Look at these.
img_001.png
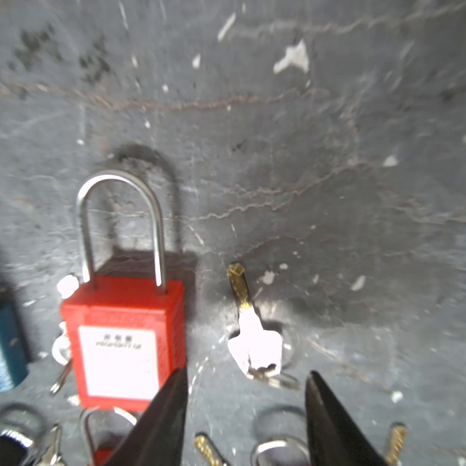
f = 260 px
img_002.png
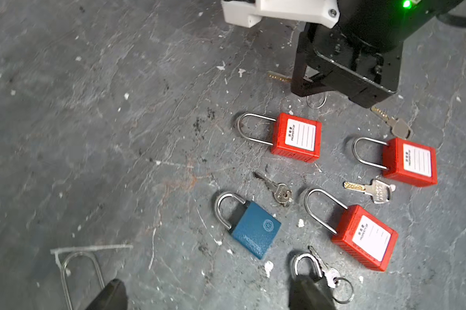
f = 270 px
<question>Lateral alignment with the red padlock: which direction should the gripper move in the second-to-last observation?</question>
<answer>Left.</answer>
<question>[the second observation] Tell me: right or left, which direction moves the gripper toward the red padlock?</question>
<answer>Right.</answer>
